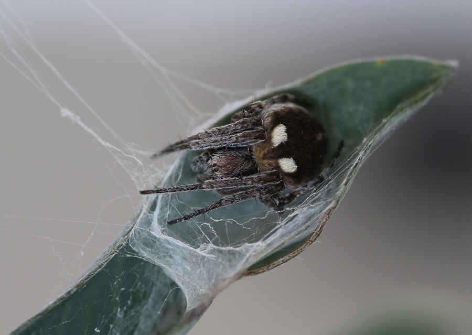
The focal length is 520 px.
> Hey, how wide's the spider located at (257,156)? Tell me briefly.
0.6 cm, roughly.
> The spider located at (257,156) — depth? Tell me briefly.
Looks like 3.2 cm.
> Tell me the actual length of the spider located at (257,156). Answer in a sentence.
I'd guess 1.3 cm.
